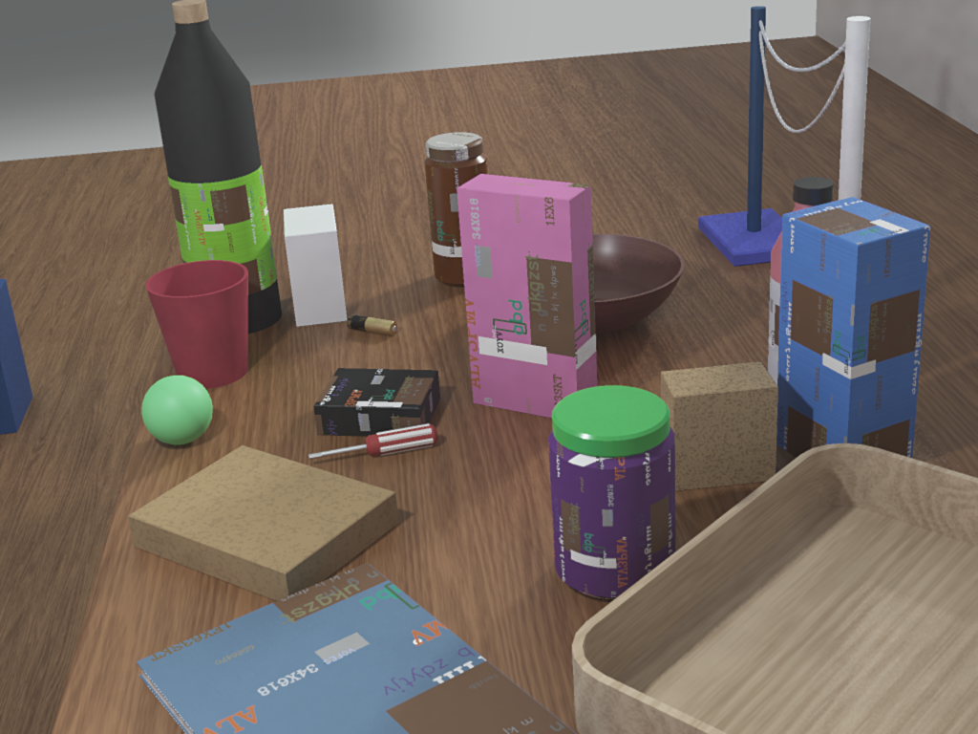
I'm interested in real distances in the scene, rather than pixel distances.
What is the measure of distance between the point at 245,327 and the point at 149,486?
21.0cm

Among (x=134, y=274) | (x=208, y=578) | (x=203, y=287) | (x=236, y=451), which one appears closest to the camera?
(x=208, y=578)

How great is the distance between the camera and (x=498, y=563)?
3.057 ft

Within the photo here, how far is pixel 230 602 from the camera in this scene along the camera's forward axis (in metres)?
0.91

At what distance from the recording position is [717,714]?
2.535 ft

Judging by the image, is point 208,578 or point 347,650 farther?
point 208,578

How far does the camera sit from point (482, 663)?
2.674ft

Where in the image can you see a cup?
(203, 319)

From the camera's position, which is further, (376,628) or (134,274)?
(134,274)

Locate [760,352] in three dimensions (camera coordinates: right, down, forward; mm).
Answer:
(242, -13, 1210)

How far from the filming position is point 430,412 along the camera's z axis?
1.13 m

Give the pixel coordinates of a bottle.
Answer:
(216, 160)

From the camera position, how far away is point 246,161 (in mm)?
1264

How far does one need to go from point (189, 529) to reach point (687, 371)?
376mm

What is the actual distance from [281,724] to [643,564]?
249 mm

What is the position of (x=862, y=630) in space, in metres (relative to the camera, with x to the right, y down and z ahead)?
(0.230, 0.162, 0.834)

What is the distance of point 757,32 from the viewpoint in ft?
4.45

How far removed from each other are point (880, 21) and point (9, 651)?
1.82 meters

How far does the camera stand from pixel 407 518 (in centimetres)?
99.3
